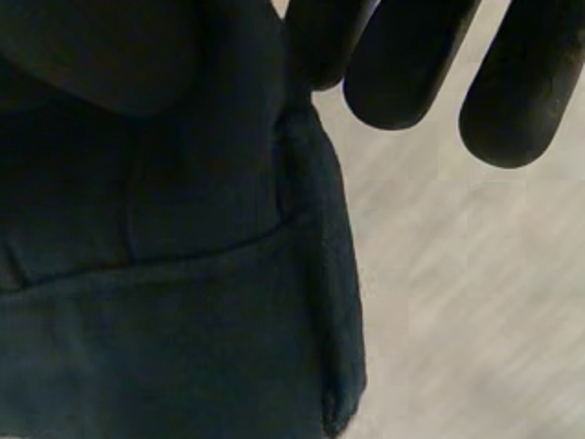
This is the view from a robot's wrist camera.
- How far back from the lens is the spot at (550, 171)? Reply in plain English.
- Judging by eye, the spot at (550, 171) is 65.2 cm from the camera.
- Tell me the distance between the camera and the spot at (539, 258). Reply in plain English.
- Measured from the camera, the spot at (539, 258) is 66.3 cm away.
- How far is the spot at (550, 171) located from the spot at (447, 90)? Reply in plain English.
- The 3D distance between the spot at (550, 171) and the spot at (447, 90) comes to 11.8 cm.
